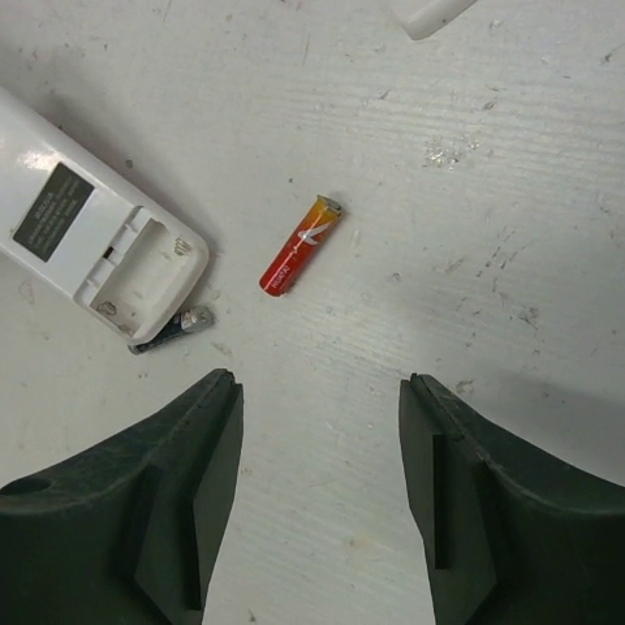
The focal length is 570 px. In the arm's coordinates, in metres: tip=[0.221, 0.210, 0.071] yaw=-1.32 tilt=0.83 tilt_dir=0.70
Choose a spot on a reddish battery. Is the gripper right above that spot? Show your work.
Reddish battery: at (301, 248)
Going straight down, the gripper lands at: (398, 336)
Error right in the picture ≈ -0.035 m
Error up in the picture ≈ 0.032 m
Picture right, in the arm's axes = (cos(yaw), sin(yaw)) = (cos(-1.32), sin(-1.32)) = (0.248, -0.969)
Picture up, in the arm's axes = (-sin(yaw), cos(yaw)) = (0.969, 0.248)
Move = error right × picture right + error up × picture up = -0.035 × (0.248, -0.969) + 0.032 × (0.969, 0.248) = (0.022, 0.042) m
Target = tip + move = (0.221, 0.210) + (0.022, 0.042) = (0.243, 0.252) m
Distance to move = √(0.022² + 0.042²) = 0.047 m
Lined up (within 0.02 m)? 0.047 ≥ 0.02, so no
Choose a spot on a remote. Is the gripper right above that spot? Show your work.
Remote: at (30, 201)
Going straight down, the gripper lands at: (398, 336)
Error right in the picture ≈ -0.142 m
Error up in the picture ≈ 0.050 m
Picture right, in the arm's axes = (cos(yaw), sin(yaw)) = (cos(-1.32), sin(-1.32)) = (0.248, -0.969)
Picture up, in the arm's axes = (-sin(yaw), cos(yaw)) = (0.969, 0.248)
Move = error right × picture right + error up × picture up = -0.142 × (0.248, -0.969) + 0.050 × (0.969, 0.248) = (0.013, 0.150) m
Target = tip + move = (0.221, 0.210) + (0.013, 0.150) = (0.234, 0.360) m
Distance to move = √(0.013² + 0.150²) = 0.151 m
Lined up (within 0.02 m)? 0.151 ≥ 0.02, so no
